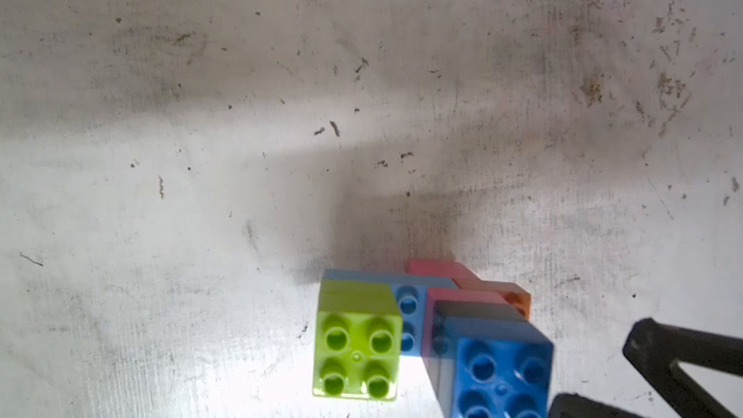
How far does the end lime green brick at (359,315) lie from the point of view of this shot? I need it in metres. 0.177
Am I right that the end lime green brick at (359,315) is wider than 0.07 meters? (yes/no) no
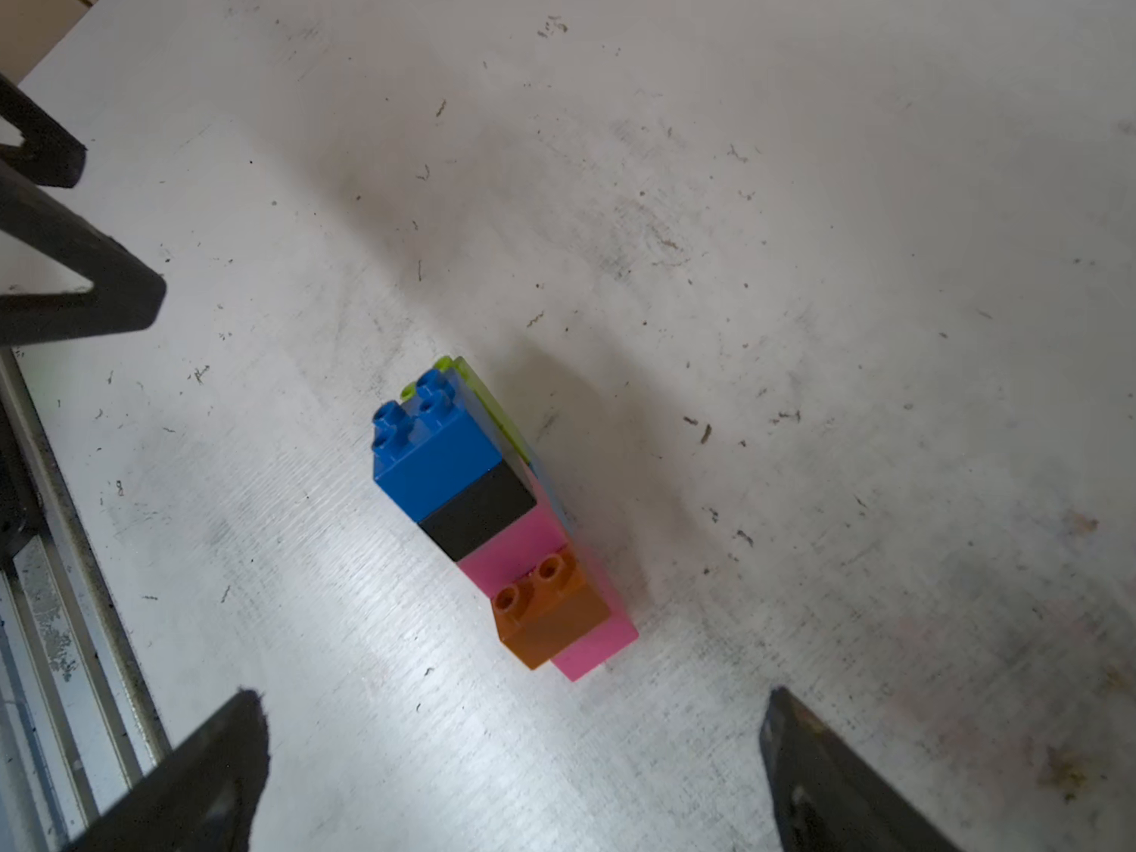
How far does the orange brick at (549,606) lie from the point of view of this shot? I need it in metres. 0.153
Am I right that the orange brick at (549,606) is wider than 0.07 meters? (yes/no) no
